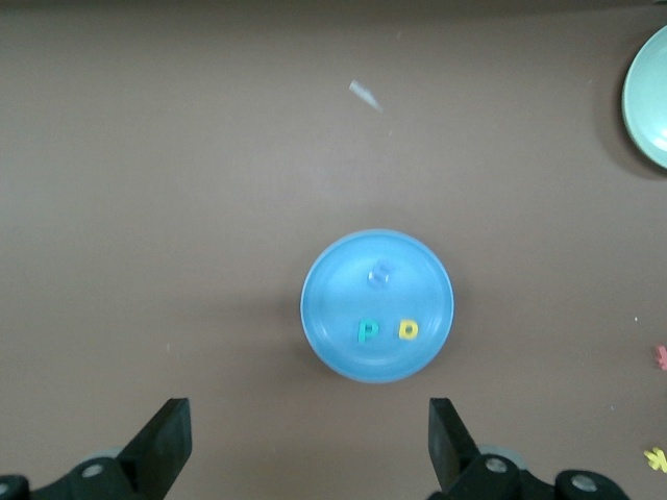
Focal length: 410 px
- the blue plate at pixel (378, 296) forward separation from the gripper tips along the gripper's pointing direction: 37.5 centimetres.
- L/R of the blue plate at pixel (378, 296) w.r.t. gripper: Right.
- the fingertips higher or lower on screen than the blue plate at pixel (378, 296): Lower.
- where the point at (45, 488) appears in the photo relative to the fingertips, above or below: Below.
